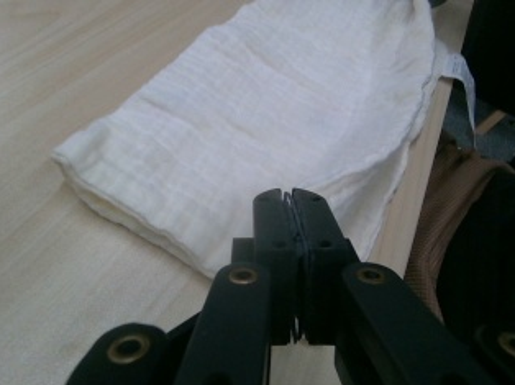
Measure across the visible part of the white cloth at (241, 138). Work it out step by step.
Physical size: about 18.5 cm
Edges: (69, 138), (412, 138)
Size in pixels = 412 - 69 = 343 px
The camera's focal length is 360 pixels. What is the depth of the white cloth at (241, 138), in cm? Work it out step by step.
Depth = focal length * physical size / size in pixels = 360 * 18.5 / 343 = 19.4 cm
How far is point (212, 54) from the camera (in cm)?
22.0
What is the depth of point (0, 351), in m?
0.115
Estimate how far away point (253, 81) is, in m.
0.218
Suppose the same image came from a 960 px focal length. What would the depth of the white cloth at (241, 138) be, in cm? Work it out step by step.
Depth = focal length * physical size / size in pixels = 960 * 18.5 / 343 = 51.8 cm
